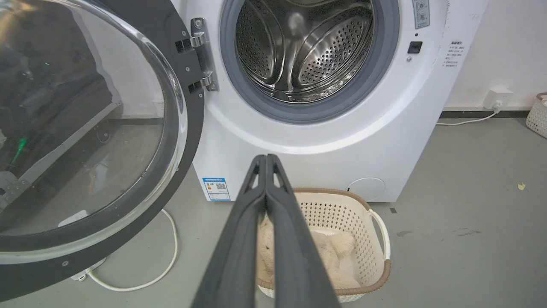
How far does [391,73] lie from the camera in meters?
0.423

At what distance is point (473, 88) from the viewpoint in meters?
0.941

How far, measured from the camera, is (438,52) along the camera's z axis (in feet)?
1.225

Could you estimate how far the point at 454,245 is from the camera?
0.561 metres

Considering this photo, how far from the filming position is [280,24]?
699 mm

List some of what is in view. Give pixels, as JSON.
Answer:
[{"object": "door", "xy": [90, 128]}]

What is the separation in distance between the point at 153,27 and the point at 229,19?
140mm

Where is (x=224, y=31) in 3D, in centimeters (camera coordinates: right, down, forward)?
(-9.0, -22.3, 39.3)

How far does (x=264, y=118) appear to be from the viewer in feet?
1.667

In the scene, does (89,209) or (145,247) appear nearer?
(89,209)

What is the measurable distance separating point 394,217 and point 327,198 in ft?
0.869

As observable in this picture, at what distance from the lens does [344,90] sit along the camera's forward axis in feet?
1.548

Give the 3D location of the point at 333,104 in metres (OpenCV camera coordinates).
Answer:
(0.142, -0.101, 0.478)

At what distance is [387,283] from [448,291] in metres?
0.144

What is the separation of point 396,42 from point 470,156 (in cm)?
76.4

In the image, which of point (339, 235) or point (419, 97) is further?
point (339, 235)

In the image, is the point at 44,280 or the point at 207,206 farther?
the point at 207,206

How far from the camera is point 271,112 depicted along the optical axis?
1.631ft
